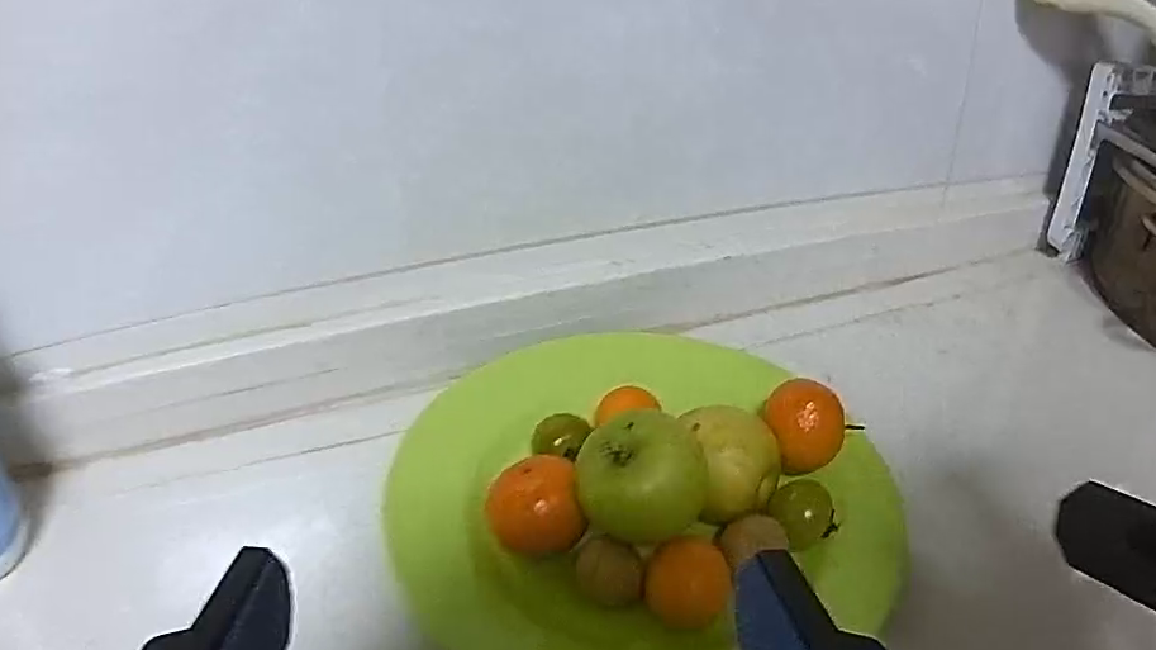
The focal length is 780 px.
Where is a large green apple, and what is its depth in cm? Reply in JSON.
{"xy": [637, 468], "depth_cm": 27.1}
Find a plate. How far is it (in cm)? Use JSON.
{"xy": [504, 616], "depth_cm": 28.0}
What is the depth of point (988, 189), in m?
0.497
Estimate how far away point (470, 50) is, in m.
0.332
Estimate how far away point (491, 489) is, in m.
0.307
